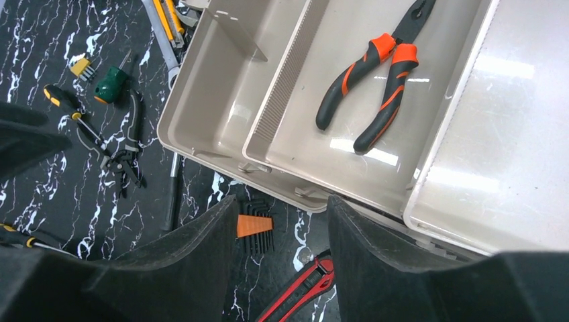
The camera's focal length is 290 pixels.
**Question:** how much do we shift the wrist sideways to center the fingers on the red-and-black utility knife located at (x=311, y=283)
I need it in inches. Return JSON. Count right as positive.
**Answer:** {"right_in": 1.6}

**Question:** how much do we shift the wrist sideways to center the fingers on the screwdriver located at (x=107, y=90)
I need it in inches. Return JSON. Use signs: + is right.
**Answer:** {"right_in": -10.6}

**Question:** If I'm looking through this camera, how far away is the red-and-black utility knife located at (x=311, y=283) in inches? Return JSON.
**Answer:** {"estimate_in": 13.9}

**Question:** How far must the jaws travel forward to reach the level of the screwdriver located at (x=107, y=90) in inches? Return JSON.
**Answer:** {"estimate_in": 12.0}

